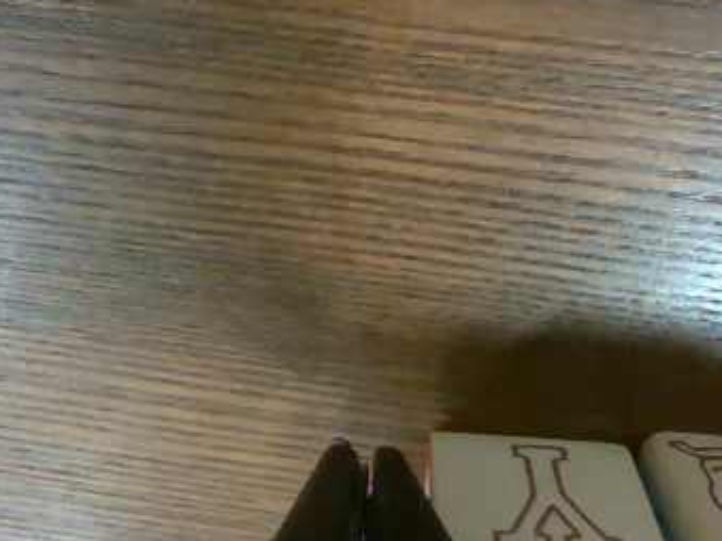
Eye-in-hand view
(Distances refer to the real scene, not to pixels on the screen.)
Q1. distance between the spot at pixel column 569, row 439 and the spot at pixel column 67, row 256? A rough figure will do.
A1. Just about 0.08 metres.

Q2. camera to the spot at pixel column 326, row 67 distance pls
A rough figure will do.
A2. I'd say 0.09 metres.

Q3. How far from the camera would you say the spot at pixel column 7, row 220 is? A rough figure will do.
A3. Roughly 0.10 metres from the viewpoint.

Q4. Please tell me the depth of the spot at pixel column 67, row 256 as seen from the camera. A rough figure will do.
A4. It's roughly 0.10 metres from the lens.

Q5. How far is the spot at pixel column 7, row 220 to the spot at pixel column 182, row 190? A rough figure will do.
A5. Just about 0.03 metres.

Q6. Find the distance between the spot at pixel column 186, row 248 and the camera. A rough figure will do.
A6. Depth: 0.10 metres.

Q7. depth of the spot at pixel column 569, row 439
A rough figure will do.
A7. 0.11 metres or so.

